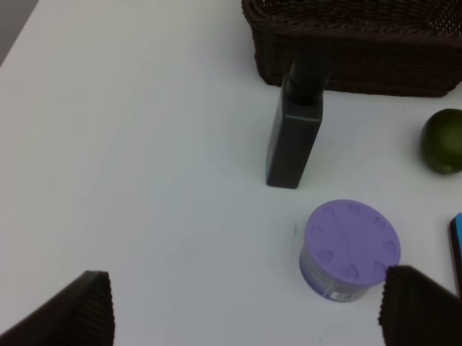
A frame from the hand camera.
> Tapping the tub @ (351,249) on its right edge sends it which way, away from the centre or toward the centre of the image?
toward the centre
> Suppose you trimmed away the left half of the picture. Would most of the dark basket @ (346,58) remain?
yes
